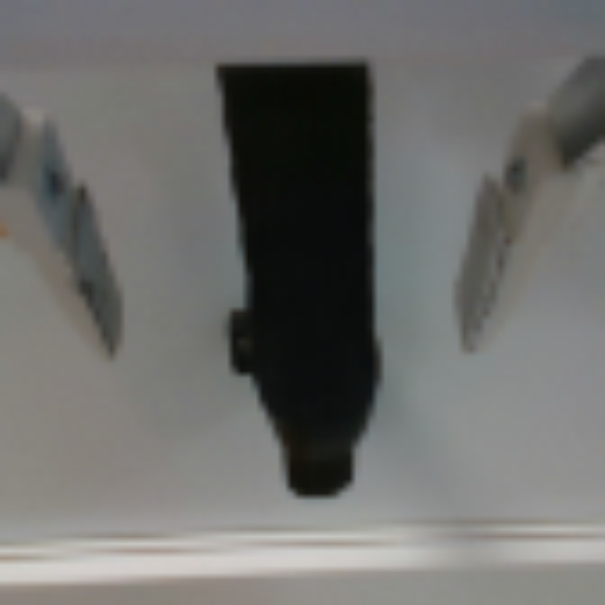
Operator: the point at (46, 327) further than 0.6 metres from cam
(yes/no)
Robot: no
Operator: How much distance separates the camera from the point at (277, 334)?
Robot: 0.164 metres
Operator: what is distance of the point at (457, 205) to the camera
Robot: 0.226 metres
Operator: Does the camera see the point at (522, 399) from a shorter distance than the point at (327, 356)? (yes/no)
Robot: no
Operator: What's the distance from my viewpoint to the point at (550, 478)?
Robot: 0.291 metres
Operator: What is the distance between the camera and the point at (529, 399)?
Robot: 0.269 metres
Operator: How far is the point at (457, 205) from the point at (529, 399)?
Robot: 0.084 metres
